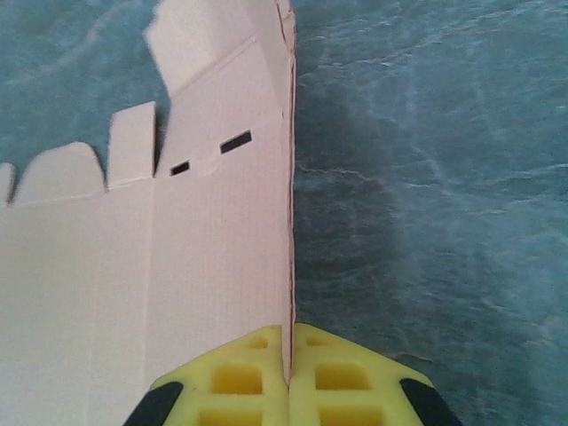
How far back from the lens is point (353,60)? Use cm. Approx. 15.3 centimeters.
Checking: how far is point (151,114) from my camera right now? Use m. Approx. 0.198 meters.
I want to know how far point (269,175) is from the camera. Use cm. Approx. 15.4 centimeters.
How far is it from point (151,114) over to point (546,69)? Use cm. Approx. 18.6 centimeters.
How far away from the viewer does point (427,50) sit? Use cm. Approx. 14.1 centimeters.
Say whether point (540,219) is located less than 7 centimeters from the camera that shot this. No.
